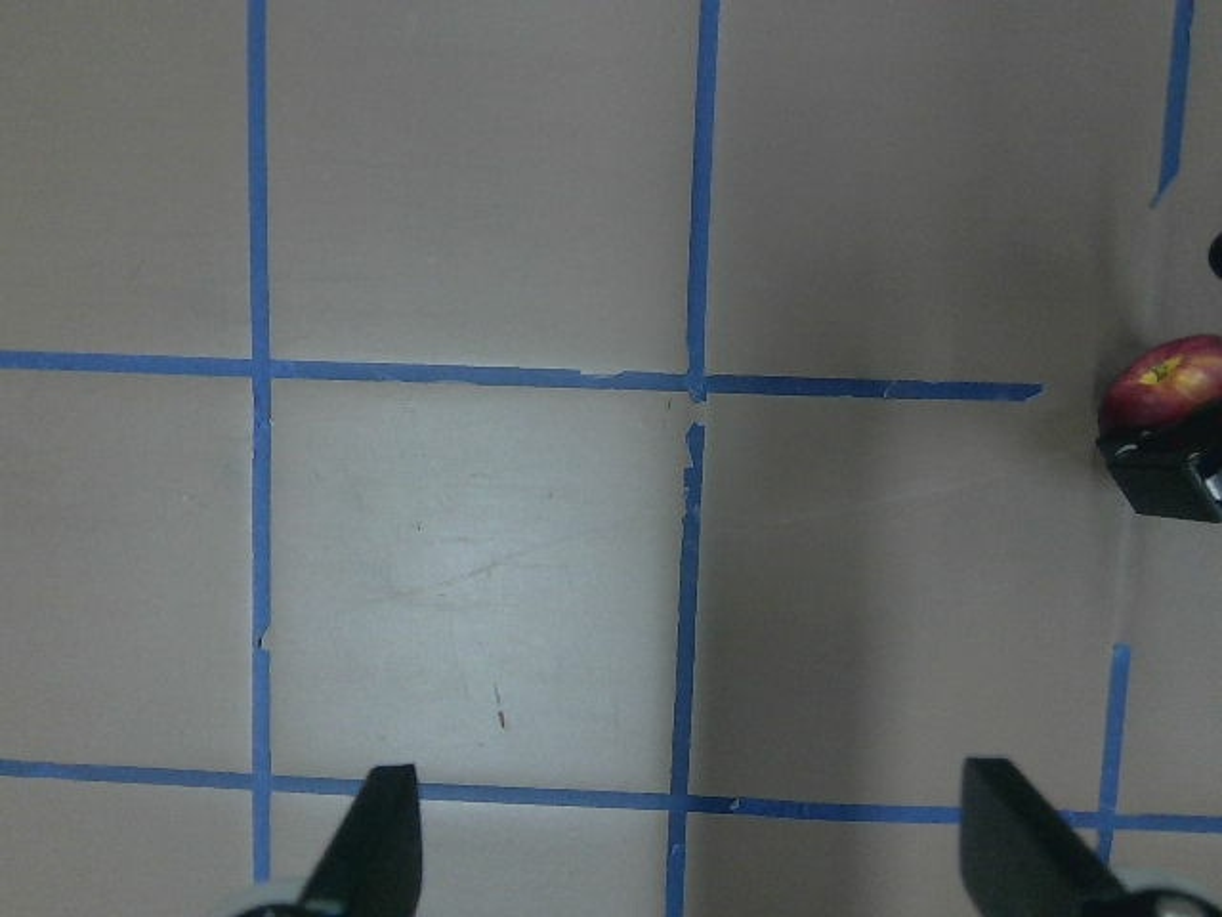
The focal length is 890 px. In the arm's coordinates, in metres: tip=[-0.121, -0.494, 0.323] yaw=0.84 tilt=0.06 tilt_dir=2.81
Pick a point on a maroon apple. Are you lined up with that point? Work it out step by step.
Maroon apple: pixel (1173, 377)
Going straight down, the gripper lands at: (658, 532)
Gap right in the picture ≈ 0.245 m
Gap up in the picture ≈ 0.077 m
Picture right, in the arm's axes = (cos(yaw), sin(yaw)) = (cos(0.84), sin(0.84)) = (0.667, 0.745)
Picture up, in the arm's axes = (-sin(yaw), cos(yaw)) = (-0.745, 0.667)
Move = gap right × picture right + gap up × picture up = 0.245 × (0.667, 0.745) + 0.077 × (-0.745, 0.667) = (0.106, 0.234) m
Goal = tip + move = (-0.121, -0.494) + (0.106, 0.234) = (-0.015, -0.260) m
Distance to move = √(0.106² + 0.234²) = 0.257 m
Lined up (within 0.02 m)? 0.257 ≥ 0.02, so no
